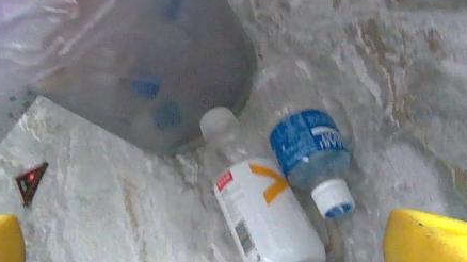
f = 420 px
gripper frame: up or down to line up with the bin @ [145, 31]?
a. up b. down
b.
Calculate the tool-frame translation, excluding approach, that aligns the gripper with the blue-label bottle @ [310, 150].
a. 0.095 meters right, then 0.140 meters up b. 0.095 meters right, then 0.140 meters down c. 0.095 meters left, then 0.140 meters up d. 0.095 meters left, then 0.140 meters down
b.
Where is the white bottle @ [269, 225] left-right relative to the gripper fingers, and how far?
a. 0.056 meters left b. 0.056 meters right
b.
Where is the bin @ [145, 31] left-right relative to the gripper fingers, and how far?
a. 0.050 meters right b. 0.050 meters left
b.
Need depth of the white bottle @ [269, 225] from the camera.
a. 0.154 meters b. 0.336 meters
b.
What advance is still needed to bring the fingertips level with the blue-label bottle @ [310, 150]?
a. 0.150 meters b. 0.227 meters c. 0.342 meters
b.
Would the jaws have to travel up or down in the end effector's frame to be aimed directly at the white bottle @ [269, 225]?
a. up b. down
b.
